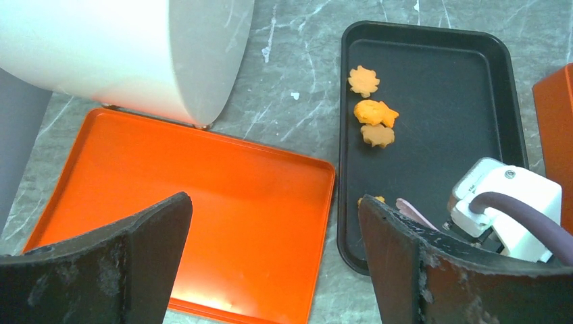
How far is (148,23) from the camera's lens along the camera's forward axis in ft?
0.584

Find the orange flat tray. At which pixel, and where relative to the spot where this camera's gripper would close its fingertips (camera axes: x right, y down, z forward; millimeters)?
[223,202], offset (-70, 30, 206)

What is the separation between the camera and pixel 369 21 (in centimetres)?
41.5

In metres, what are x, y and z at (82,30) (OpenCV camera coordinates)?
(-0.133, -0.087, 0.188)

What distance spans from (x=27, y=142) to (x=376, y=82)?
45.8 centimetres

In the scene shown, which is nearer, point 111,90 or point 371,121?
point 111,90

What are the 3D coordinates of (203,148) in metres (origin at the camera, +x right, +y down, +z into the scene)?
(-0.106, -0.020, 0.373)

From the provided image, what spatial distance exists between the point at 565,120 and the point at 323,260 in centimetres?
35.6

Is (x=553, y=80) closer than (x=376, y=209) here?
No

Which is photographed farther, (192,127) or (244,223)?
(192,127)

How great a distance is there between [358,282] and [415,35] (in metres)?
0.354

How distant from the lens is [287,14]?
0.439 m

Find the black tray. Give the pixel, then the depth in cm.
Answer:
(439, 88), 41.7 cm

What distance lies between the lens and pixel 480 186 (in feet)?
0.583

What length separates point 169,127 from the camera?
37.8 cm

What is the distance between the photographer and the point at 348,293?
0.333m

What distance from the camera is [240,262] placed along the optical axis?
1.104 feet

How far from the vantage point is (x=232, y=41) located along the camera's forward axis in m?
0.326

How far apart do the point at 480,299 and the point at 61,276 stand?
0.289ft
